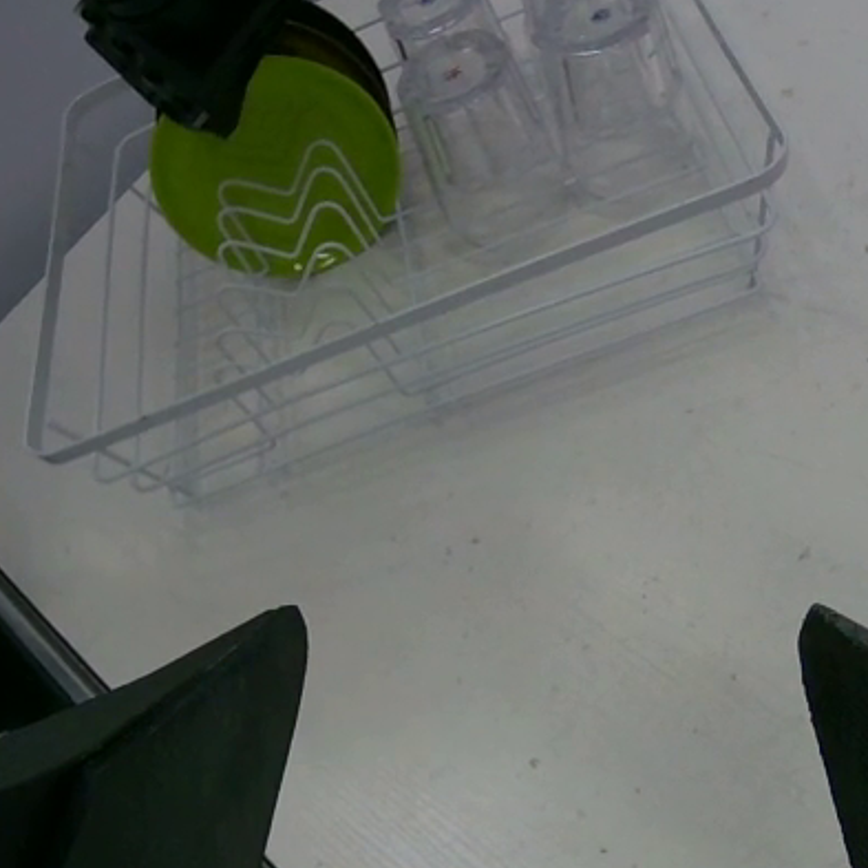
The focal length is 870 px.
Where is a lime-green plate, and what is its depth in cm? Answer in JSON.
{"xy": [288, 195], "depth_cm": 54.2}
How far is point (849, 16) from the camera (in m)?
0.55
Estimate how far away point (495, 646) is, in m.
0.43
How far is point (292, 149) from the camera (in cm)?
52.4
